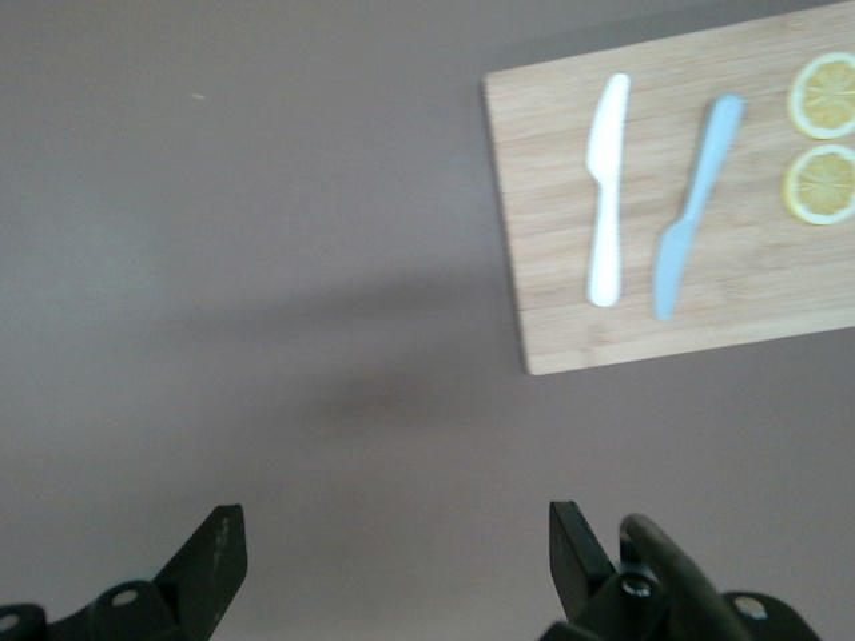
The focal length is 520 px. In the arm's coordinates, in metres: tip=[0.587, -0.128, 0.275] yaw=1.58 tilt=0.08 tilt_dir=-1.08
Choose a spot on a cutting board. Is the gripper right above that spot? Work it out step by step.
Cutting board: at (767, 274)
Going straight down, the gripper lands at: (438, 342)
Gap right in the picture ≈ 0.260 m
Gap up in the picture ≈ 0.058 m
Picture right, in the arm's axes = (cos(yaw), sin(yaw)) = (cos(1.58), sin(1.58)) = (-0.009, 1.000)
Picture up, in the arm's axes = (-sin(yaw), cos(yaw)) = (-1.000, -0.009)
Move = gap right × picture right + gap up × picture up = 0.260 × (-0.009, 1.000) + 0.058 × (-1.000, -0.009) = (-0.060, 0.259) m
New position = tip + move = (0.587, -0.128) + (-0.060, 0.259) = (0.527, 0.131) m
Length of the move = √((-0.060)² + 0.259²) = 0.266 m
Lined up (within 0.02 m)? 0.266 ≥ 0.02, so no
